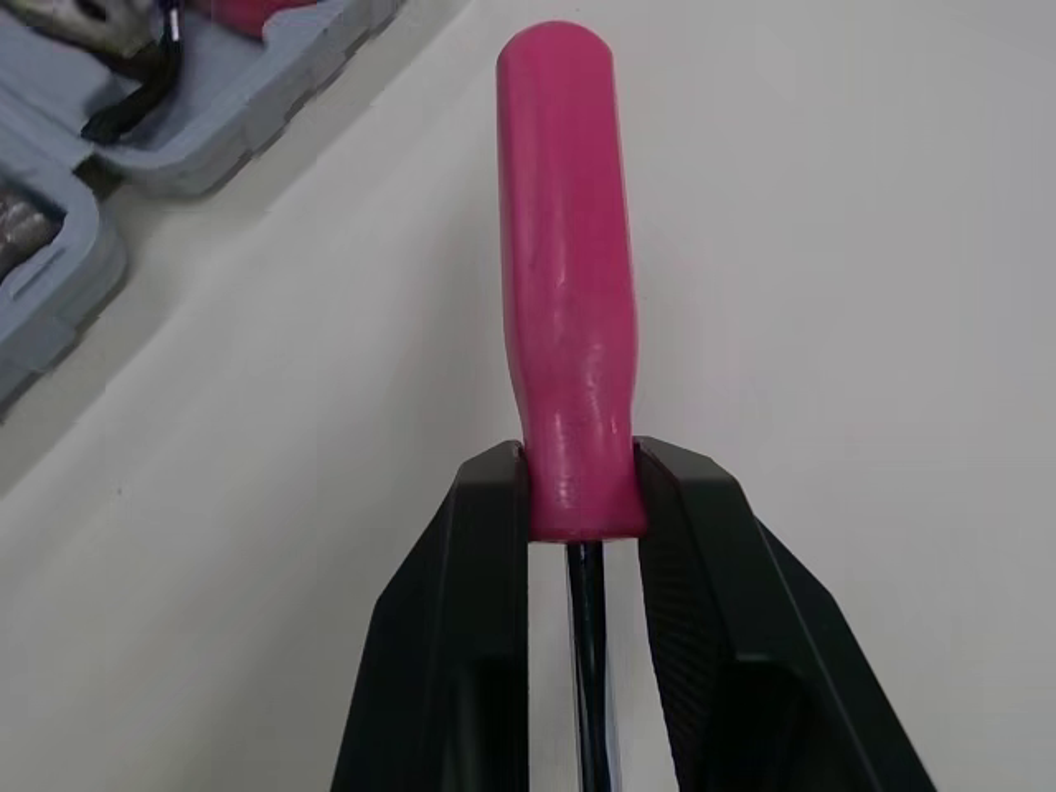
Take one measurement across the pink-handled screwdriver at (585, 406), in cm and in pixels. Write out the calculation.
True size ≈ 1.6 cm
Opposite edges: (520, 410), (630, 404)
Apparent size = sqrt((630 - 520)^2 + (410 - 404)^2) = 110 px
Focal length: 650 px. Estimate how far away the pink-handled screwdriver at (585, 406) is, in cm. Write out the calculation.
Depth = focal length * true size / apparent size = 650 * 1.6 / 110 = 9.5 cm
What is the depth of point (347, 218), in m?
0.16
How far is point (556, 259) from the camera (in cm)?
9.6
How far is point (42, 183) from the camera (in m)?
0.14
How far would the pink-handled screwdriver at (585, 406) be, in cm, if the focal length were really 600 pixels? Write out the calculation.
Depth = focal length * true size / apparent size = 600 * 1.6 / 110 = 8.7 cm
